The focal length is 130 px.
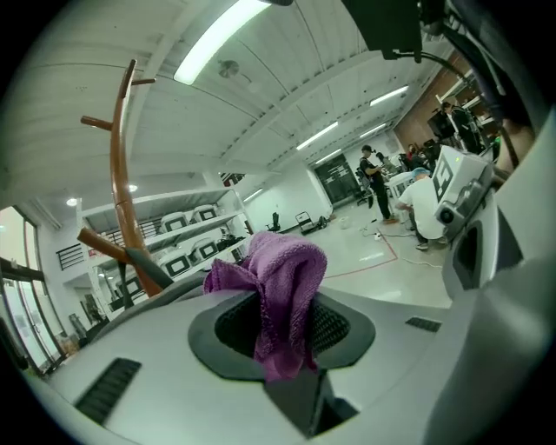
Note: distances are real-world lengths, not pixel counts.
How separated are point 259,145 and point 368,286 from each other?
3461 mm

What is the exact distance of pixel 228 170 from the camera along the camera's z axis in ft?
9.439

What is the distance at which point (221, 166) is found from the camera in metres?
2.710

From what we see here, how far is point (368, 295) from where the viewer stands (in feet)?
3.638

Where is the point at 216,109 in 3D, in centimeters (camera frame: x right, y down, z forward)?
(-88.9, -162.1, 146.6)

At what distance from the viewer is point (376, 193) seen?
2266 mm

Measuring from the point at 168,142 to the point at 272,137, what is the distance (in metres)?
2.237

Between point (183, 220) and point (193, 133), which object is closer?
point (183, 220)

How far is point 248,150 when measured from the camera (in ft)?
9.796

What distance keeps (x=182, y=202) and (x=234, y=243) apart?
3.030ft

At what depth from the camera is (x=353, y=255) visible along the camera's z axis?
1.971m

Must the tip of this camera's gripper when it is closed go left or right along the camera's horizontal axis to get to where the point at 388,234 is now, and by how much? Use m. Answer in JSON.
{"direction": "right", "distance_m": 1.928}

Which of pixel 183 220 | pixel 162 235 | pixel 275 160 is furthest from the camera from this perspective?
pixel 275 160

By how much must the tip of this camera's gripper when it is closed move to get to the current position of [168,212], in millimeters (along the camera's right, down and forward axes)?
(-1533, -163, 1402)

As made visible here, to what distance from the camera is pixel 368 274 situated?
1.391 meters

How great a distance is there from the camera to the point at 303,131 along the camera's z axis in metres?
3.157

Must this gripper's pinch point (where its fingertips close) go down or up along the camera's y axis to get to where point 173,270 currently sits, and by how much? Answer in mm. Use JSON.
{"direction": "down", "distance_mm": 443}

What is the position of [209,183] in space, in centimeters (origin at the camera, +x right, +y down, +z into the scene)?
(-134.4, -72.2, 237.4)

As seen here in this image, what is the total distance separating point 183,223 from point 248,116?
2.041 meters

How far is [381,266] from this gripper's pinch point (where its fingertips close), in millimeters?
1897

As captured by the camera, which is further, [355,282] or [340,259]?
[340,259]

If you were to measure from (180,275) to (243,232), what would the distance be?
55.55 inches

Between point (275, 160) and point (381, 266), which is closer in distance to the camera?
point (381, 266)

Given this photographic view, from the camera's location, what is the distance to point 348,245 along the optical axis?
2366mm

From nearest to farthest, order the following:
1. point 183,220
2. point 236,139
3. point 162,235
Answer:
point 162,235, point 183,220, point 236,139

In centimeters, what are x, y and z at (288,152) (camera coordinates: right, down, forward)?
(35.2, -219.3, 395.3)

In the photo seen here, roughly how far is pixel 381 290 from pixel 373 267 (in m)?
0.448
